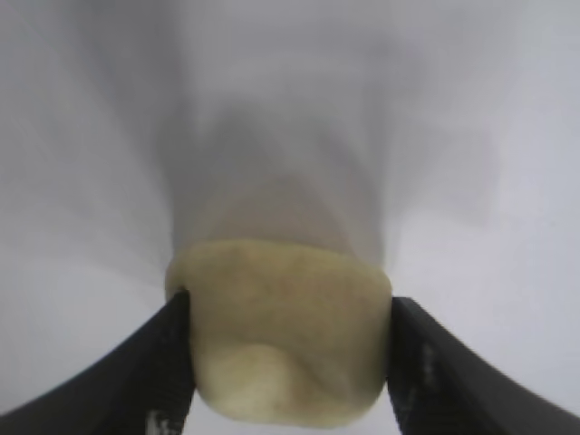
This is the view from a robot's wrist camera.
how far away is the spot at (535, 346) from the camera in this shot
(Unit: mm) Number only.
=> 144
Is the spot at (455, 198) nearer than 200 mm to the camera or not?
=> yes
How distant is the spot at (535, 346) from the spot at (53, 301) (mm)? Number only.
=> 151
